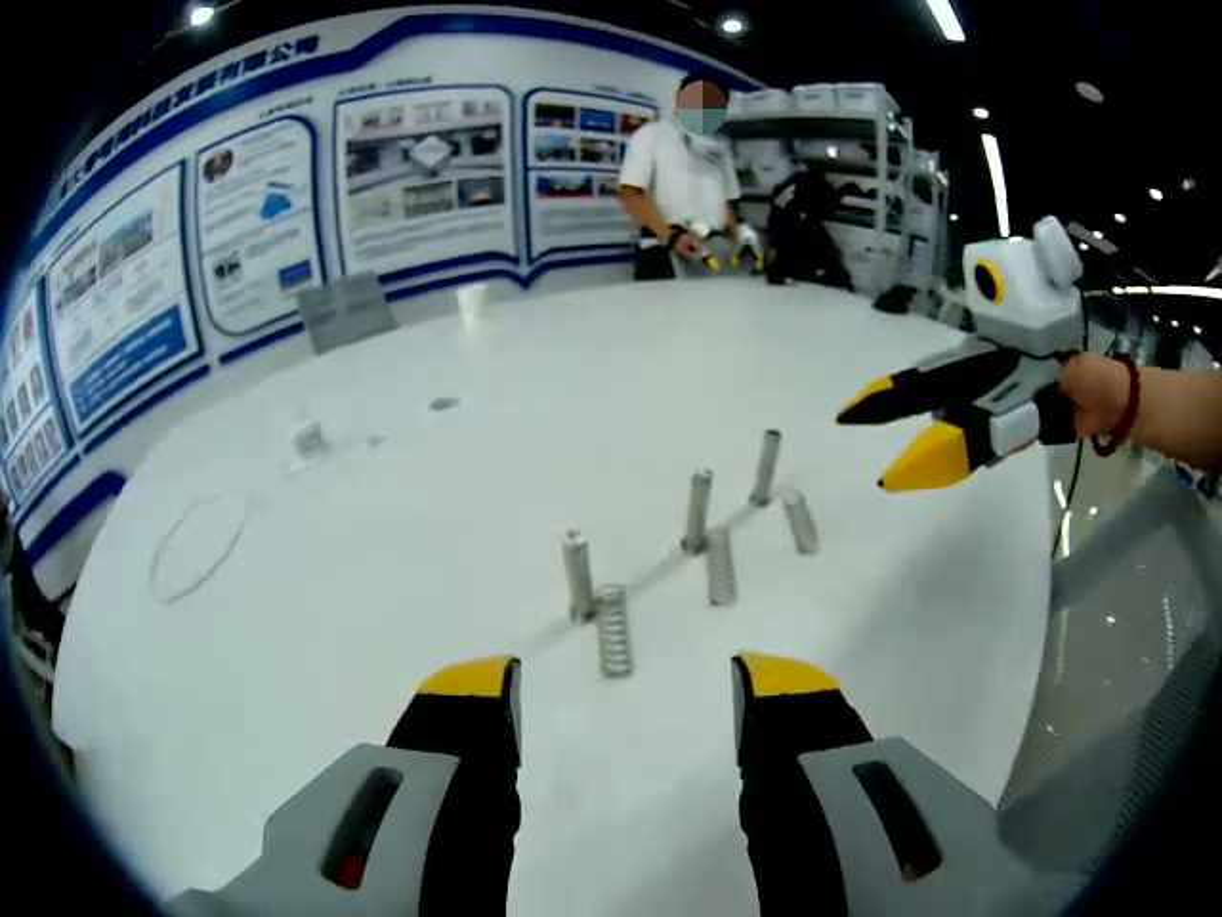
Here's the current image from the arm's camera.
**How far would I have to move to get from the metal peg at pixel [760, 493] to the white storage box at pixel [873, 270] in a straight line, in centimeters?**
Approx. 234.6 cm.

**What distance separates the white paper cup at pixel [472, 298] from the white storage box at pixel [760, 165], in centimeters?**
Approx. 239.6 cm.

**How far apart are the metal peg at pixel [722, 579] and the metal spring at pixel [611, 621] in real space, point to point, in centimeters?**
Approx. 7.0 cm.

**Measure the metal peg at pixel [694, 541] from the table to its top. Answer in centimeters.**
Approx. 5.5 cm.

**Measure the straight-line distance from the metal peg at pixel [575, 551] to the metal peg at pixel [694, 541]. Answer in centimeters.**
Approx. 9.3 cm.

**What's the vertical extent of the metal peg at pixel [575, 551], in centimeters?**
Approx. 5.7 cm.

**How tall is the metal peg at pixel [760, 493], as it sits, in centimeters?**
Approx. 5.7 cm.

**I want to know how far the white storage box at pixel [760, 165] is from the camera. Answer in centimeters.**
Approx. 200.8 cm.

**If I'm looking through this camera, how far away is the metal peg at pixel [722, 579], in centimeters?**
Approx. 22.7 cm.

